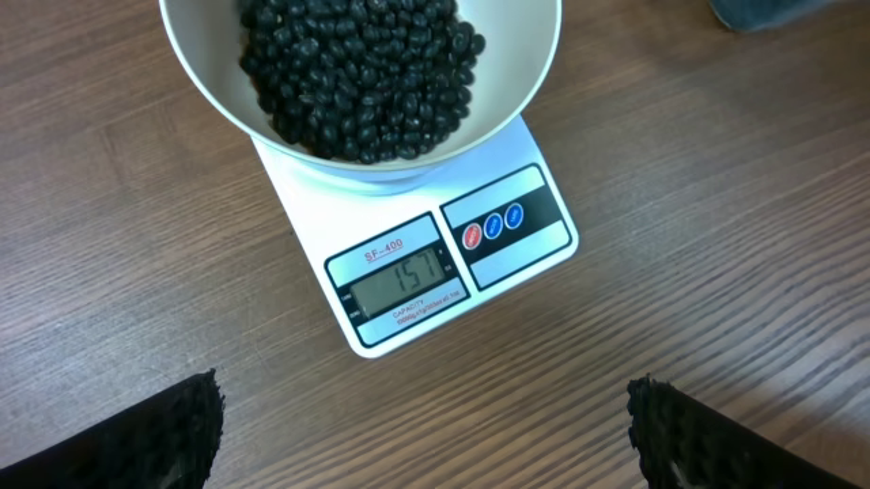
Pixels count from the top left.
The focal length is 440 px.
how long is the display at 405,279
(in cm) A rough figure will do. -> 5 cm
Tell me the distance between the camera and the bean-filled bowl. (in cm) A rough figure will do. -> 23 cm
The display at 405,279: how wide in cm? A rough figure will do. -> 2 cm
